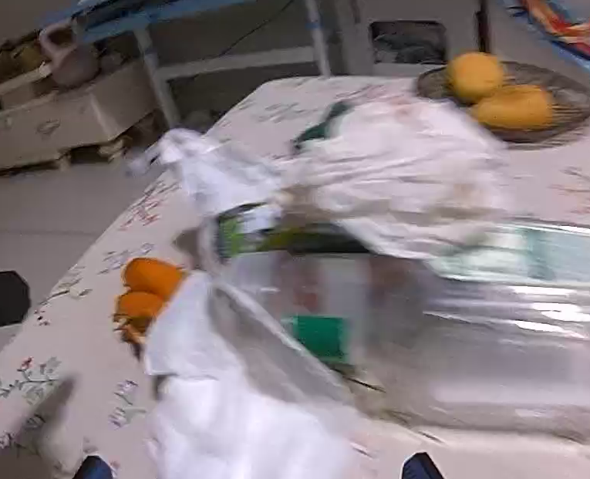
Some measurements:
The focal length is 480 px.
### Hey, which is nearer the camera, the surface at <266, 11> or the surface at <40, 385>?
The surface at <40, 385>

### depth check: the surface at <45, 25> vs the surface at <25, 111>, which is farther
The surface at <25, 111>

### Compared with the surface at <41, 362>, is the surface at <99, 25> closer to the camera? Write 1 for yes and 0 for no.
0

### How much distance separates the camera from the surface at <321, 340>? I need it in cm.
15.3 centimeters

